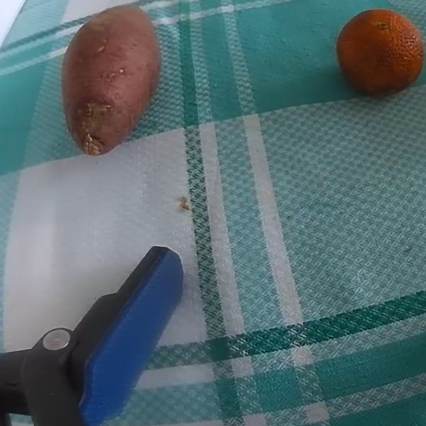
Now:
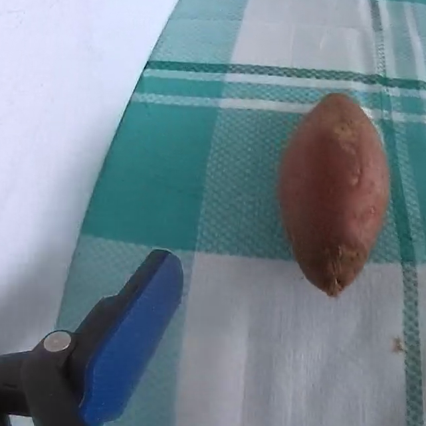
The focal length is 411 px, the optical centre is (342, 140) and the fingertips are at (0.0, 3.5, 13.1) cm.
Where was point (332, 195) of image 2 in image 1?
[82, 66]
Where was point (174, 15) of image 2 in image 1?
[23, 8]
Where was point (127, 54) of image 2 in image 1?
out of view
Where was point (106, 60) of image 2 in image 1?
out of view
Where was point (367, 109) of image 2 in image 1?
[165, 17]
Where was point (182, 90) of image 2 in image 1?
[24, 57]
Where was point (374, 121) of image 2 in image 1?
[171, 24]
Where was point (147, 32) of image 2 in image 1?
out of view
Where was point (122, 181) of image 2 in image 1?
out of view
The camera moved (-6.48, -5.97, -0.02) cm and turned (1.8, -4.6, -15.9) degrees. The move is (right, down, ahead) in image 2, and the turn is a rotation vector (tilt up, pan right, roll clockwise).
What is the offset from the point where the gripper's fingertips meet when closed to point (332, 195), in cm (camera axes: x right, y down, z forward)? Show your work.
Match in image 1: (82, 66)
Lens distortion: too large to triangulate
Depth ≈ 12.6 cm
Right of the camera = (x - centre x) · depth / focal length = (332 - 342) · 12.6 / 411 = -0.3 cm
Down from the camera = (y - centre y) · depth / focal length = (195 - 140) · 12.6 / 411 = 1.7 cm
From the fingertips = (right, down, depth) - fingertips = (-0.3, 1.7, 12.6) - (0.0, 3.5, 13.1) = (-0.3, -1.8, -0.5) cm
Between the fingers? no
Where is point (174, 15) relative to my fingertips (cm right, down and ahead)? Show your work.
Match in image 1: (23, 8)
Lens distortion: too large to triangulate
Depth ≈ 22.4 cm
Right of the camera ≈ -10.1 cm
Down from the camera ≈ -7.5 cm
From the fingertips = (right, down, depth) - fingertips = (-10.1, -7.5, 22.4) - (0.0, 3.5, 13.1) = (-10.1, -11.0, 9.3) cm
Between the fingers? no
